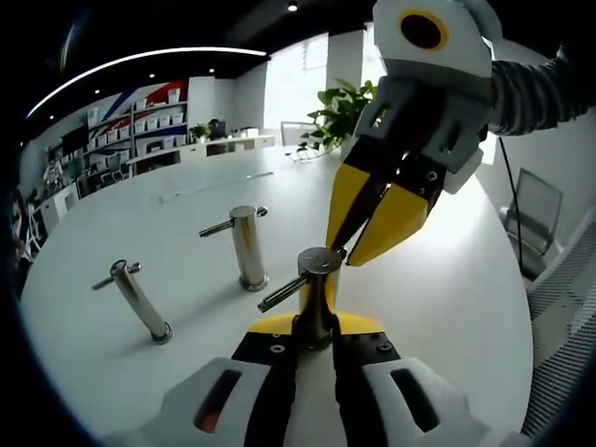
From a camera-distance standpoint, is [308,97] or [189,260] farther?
[308,97]

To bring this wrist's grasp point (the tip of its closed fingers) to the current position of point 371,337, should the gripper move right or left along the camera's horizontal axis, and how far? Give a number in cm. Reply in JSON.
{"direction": "right", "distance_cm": 2.4}

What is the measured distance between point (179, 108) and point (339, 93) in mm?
5071

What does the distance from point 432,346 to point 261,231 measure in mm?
214

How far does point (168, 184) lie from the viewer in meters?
0.43

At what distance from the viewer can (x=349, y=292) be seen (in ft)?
0.51

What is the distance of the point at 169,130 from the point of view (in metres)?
3.48

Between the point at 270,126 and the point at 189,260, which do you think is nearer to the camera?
the point at 189,260

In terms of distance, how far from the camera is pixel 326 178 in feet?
1.56

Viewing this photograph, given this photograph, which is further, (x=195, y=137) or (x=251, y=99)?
(x=251, y=99)

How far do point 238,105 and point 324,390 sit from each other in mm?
5876

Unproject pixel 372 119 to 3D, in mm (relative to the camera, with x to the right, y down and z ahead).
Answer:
(39, -69, 107)

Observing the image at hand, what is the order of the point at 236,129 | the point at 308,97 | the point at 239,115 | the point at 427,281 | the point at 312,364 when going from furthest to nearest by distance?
the point at 239,115
the point at 236,129
the point at 308,97
the point at 427,281
the point at 312,364

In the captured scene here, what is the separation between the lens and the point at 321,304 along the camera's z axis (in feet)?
0.30

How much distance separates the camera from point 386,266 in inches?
7.27

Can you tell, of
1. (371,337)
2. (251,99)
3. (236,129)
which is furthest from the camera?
(251,99)

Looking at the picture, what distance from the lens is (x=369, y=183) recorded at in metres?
0.10

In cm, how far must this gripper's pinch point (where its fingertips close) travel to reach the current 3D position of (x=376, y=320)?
4.7

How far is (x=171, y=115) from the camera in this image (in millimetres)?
3344

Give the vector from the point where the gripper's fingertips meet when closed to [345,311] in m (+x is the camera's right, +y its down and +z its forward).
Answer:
(0.022, 0.003, 0.021)

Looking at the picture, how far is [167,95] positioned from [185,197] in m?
5.45

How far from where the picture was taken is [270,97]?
11.775ft

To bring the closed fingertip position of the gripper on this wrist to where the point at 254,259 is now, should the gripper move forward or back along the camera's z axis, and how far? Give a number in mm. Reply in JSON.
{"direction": "forward", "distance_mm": 24}

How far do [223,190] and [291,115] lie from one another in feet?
12.07

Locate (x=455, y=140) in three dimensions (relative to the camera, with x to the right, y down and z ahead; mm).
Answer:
(81, -49, 80)

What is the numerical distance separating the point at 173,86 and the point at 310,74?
362.4 cm

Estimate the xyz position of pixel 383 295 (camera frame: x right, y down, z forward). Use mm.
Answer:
(60, 56, 151)
